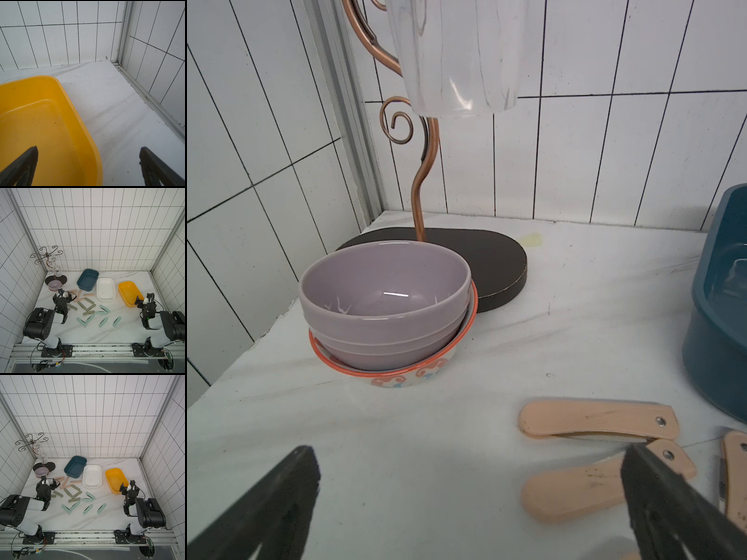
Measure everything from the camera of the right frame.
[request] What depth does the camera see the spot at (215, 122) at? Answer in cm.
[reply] About 29.0 cm
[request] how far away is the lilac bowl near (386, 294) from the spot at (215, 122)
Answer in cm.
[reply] About 23.0 cm
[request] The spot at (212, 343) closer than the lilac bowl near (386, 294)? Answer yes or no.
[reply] No
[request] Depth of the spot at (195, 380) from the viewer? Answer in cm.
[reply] About 28.4 cm
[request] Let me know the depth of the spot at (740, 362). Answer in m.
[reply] About 0.178 m
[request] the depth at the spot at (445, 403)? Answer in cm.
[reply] About 22.5 cm
